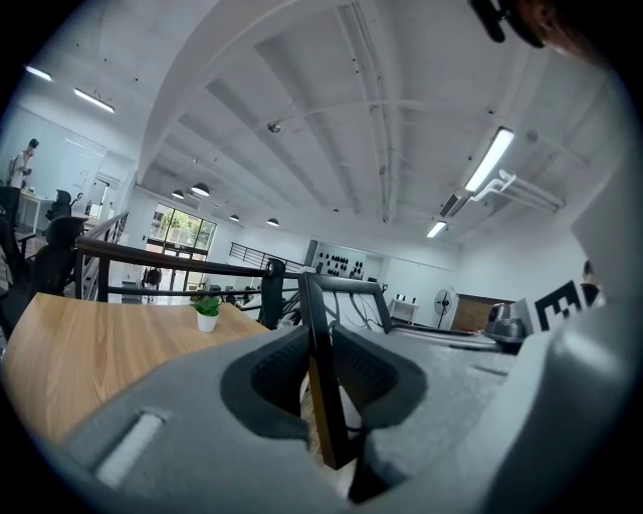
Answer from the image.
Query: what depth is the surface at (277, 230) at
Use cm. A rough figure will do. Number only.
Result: 664
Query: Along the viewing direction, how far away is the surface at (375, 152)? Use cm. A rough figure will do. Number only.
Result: 232
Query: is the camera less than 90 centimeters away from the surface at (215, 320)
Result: yes
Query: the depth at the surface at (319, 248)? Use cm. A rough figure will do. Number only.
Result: 651
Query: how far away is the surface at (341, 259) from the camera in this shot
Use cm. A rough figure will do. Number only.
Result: 617
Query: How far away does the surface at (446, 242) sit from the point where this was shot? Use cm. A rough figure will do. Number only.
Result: 454
